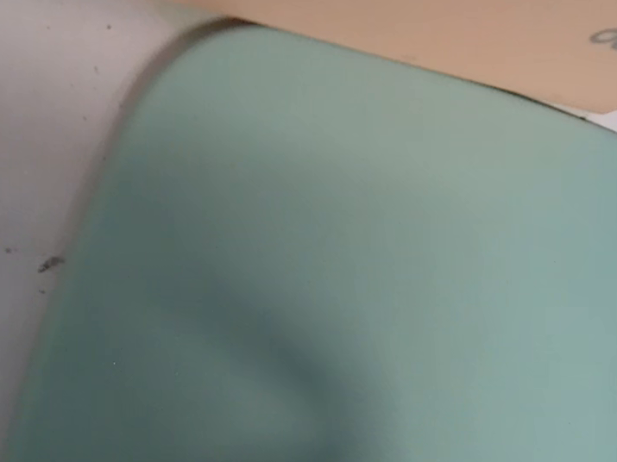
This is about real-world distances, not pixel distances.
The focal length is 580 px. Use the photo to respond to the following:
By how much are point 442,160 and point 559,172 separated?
0.130ft

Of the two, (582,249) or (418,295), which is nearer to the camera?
(418,295)

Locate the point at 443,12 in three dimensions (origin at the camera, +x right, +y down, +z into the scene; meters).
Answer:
(0.023, -0.036, 0.107)

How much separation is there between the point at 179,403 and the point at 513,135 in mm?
104

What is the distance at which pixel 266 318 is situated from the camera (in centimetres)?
11.7

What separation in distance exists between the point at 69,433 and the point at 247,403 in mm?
34

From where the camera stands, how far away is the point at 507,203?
5.99 inches

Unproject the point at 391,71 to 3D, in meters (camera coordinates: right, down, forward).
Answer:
(0.018, -0.033, 0.136)

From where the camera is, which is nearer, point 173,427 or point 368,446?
point 173,427

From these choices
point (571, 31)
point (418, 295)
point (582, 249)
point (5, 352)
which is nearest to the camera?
point (5, 352)

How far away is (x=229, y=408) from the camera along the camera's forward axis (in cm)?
11.2

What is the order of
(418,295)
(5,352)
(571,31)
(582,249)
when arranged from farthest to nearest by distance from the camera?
1. (582,249)
2. (418,295)
3. (571,31)
4. (5,352)

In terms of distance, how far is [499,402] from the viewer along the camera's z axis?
0.15 metres

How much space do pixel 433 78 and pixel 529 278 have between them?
54mm

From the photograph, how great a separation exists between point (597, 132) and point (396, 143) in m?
0.07

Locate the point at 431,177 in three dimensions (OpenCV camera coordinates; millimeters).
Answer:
(28, -11, 141)

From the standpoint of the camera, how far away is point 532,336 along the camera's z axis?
0.15 metres

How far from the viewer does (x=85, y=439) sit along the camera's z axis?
0.10 metres

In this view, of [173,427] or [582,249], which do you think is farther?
[582,249]

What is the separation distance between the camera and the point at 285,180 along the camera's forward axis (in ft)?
0.40

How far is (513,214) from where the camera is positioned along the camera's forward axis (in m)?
0.15

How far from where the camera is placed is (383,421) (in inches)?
5.10

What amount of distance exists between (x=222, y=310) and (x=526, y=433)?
87 millimetres
